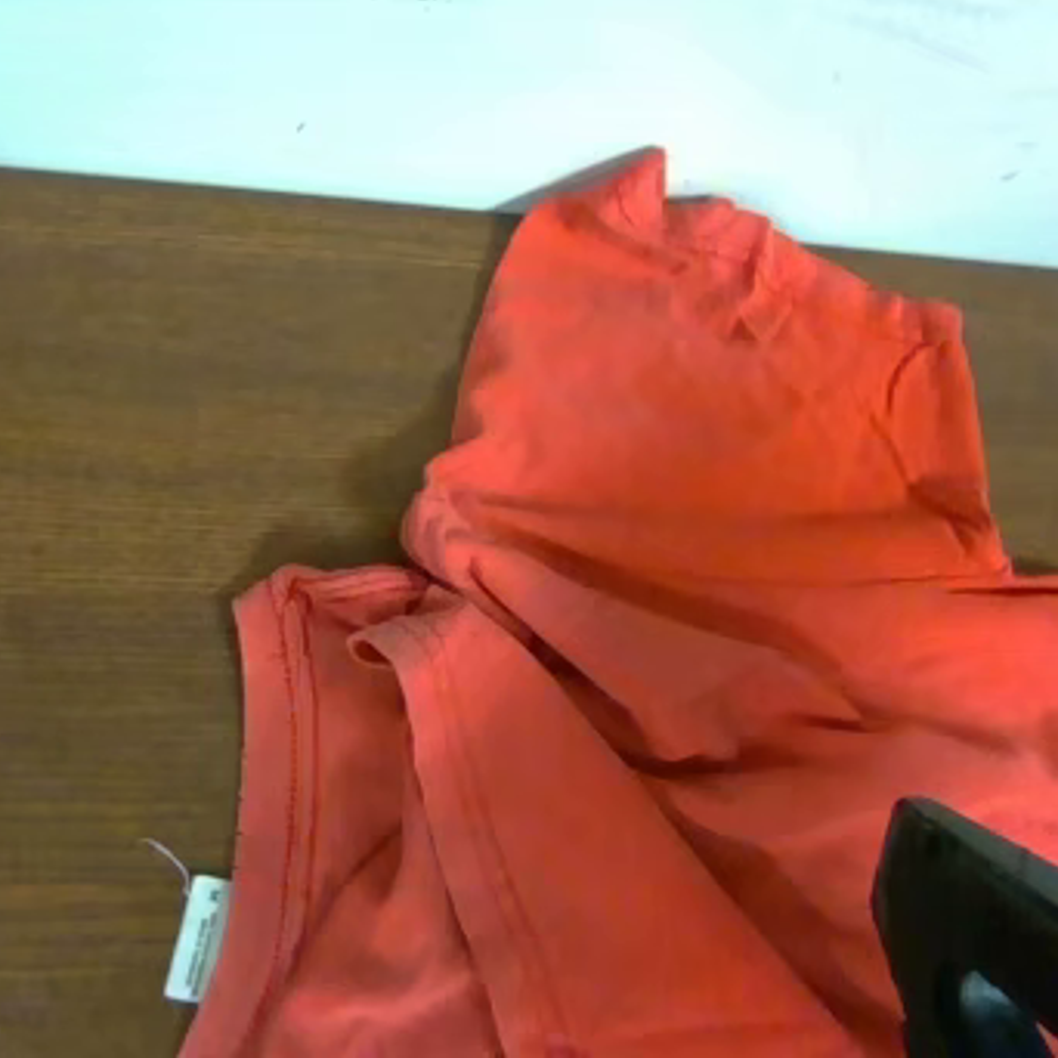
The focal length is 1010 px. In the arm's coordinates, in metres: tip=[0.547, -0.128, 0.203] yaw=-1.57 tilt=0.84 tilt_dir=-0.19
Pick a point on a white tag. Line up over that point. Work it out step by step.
White tag: at (193, 941)
Spot straight below the gripper: (243, 876)
Error right in the picture ≈ -0.012 m
Error up in the picture ≈ -0.017 m
Picture right, in the arm's axes = (cos(yaw), sin(yaw)) = (cos(-1.57), sin(-1.57)) = (0.001, -1.000)
Picture up, in the arm's axes = (-sin(yaw), cos(yaw)) = (1.000, 0.001)
Move = error right × picture right + error up × picture up = -0.012 × (0.001, -1.000) + (-0.017) × (1.000, 0.001) = (-0.017, 0.012) m
Goal = tip + move = (0.547, -0.128) + (-0.017, 0.012) = (0.530, -0.116) m
Distance to move = √((-0.017)² + 0.012²) = 0.021 m
Lined up already (within 0.02 m)? 0.021 ≥ 0.02, so no
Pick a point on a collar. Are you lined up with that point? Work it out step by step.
Collar: at (722, 255)
Spot straight below the gripper: (243, 876)
Error right in the picture ≈ 0.158 m
Error up in the picture ≈ 0.215 m
Picture right, in the arm's axes = (cos(yaw), sin(yaw)) = (cos(-1.57), sin(-1.57)) = (0.001, -1.000)
Picture up, in the arm's axes = (-sin(yaw), cos(yaw)) = (1.000, 0.001)
Move = error right × picture right + error up × picture up = 0.158 × (0.001, -1.000) + 0.215 × (1.000, 0.001) = (0.215, -0.158) m
Goal = tip + move = (0.547, -0.128) + (0.215, -0.158) = (0.762, -0.286) m
Distance to move = √(0.215² + (-0.158)²) = 0.267 m
Lined up (within 0.02 m)? 0.267 ≥ 0.02, so no
